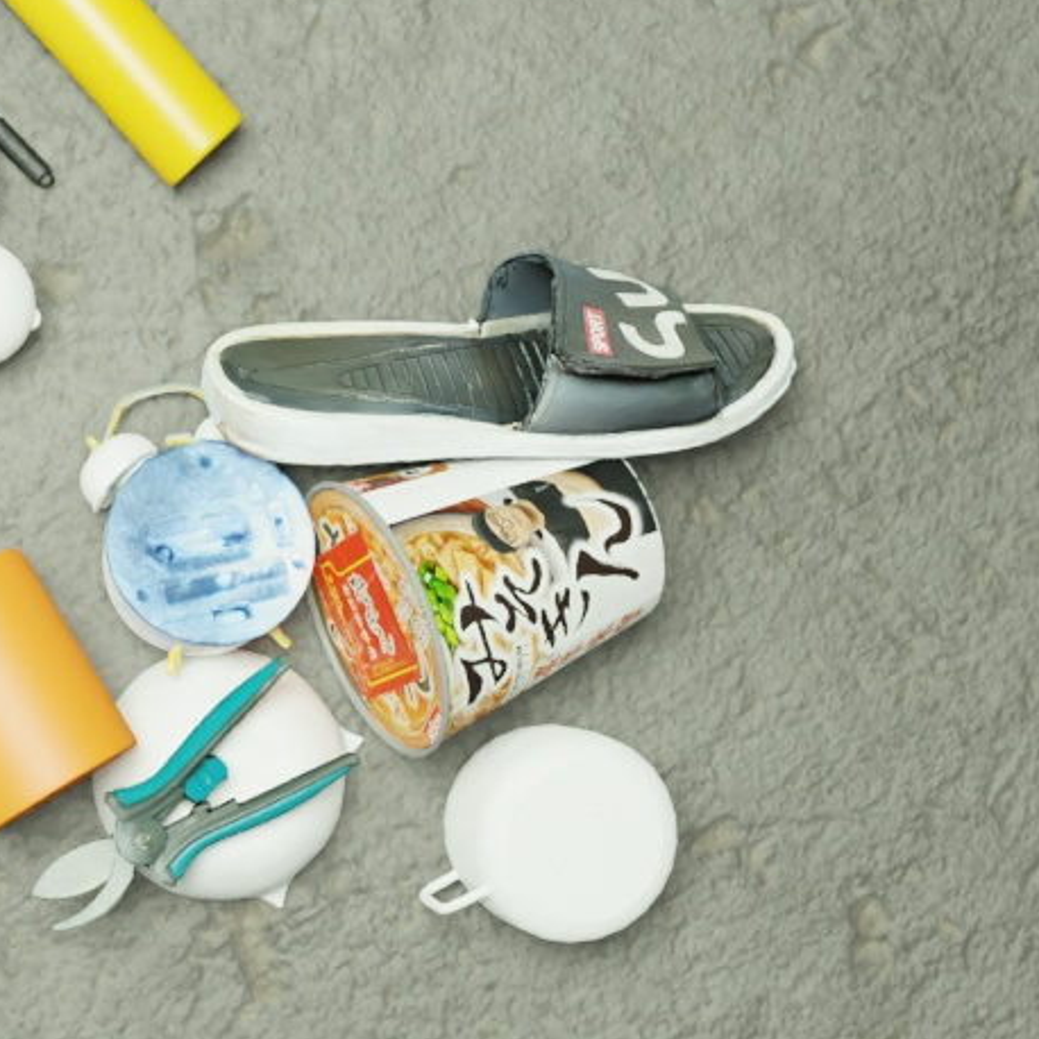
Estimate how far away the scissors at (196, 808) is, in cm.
87.5
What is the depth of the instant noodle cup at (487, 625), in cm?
89.6
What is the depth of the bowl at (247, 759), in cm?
91.3
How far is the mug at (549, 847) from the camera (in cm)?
93.3
